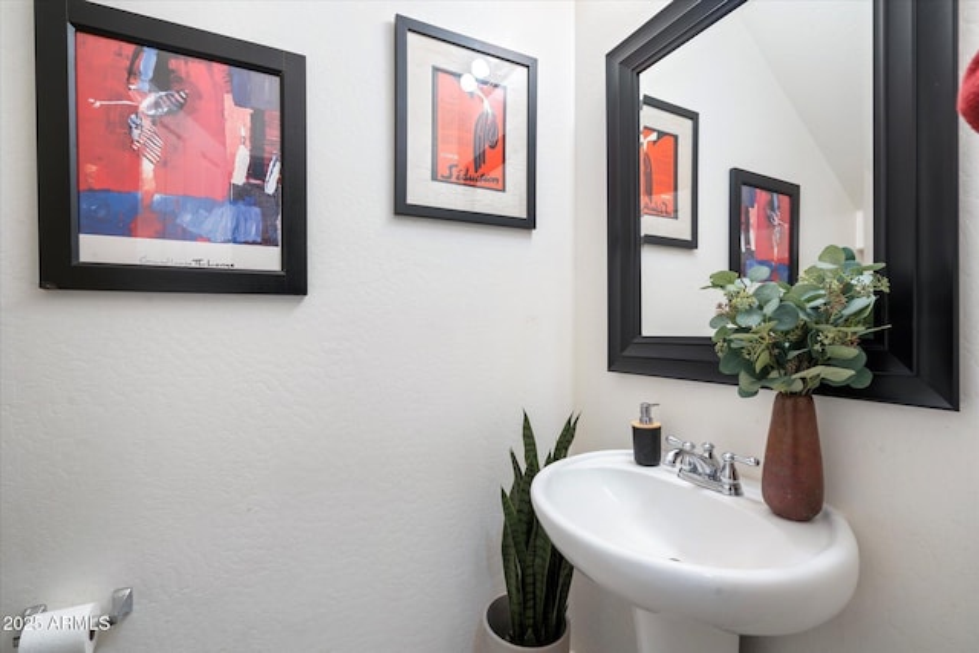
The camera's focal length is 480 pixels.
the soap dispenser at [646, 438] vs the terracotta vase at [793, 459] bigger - The terracotta vase.
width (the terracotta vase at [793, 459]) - 110 millimeters.
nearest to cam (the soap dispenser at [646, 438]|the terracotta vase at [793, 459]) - The terracotta vase.
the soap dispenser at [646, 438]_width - 69 millimeters.
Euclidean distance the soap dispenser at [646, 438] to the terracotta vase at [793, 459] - 346 millimeters.
